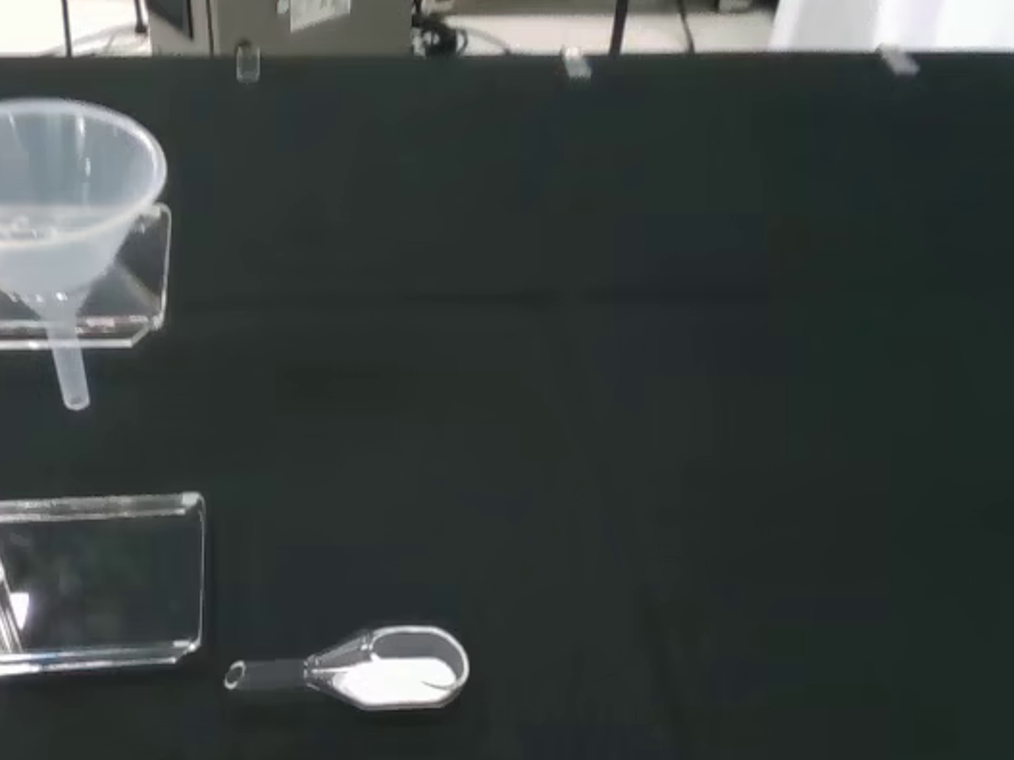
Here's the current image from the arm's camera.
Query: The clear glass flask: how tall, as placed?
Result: It stands 1.9 cm high.
